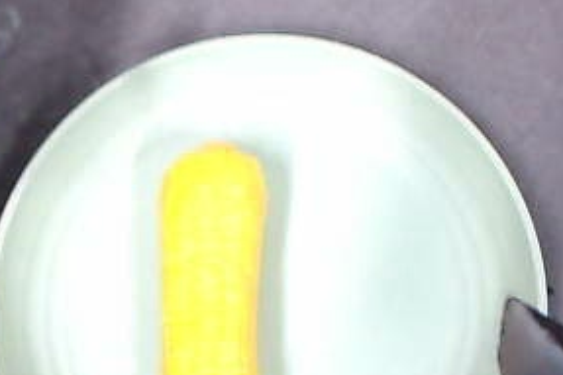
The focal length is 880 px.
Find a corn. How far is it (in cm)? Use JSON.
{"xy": [214, 183], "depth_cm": 31.8}
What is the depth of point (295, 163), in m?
0.36
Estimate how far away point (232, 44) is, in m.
0.35
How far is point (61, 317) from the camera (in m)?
0.34
